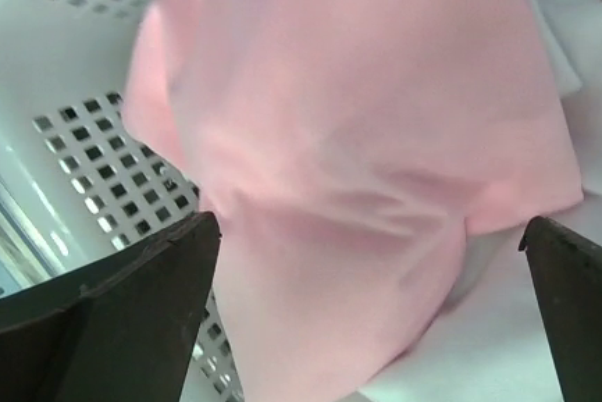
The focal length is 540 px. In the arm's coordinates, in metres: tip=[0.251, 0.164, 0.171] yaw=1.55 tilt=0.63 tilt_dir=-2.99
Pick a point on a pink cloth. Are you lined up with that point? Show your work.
Pink cloth: pixel (346, 84)
Spot straight below the gripper: (390, 176)
Error right in the image: about -0.016 m
Error up in the image: about 0.034 m
Image right, in the arm's axes = (cos(yaw), sin(yaw)) = (cos(1.55), sin(1.55)) = (0.021, 1.000)
Image up, in the arm's axes = (-sin(yaw), cos(yaw)) = (-1.000, 0.021)
Move = error right * image right + error up * image up = -0.016 * (0.021, 1.000) + 0.034 * (-1.000, 0.021) = (-0.034, -0.015) m
New position = tip + move = (0.251, 0.164) + (-0.034, -0.015) = (0.217, 0.149) m
Length of the move = sqrt((-0.034)^2 + (-0.015)^2) = 0.037 m
Lined up (within 0.02 m)? 0.037 >= 0.02, so no
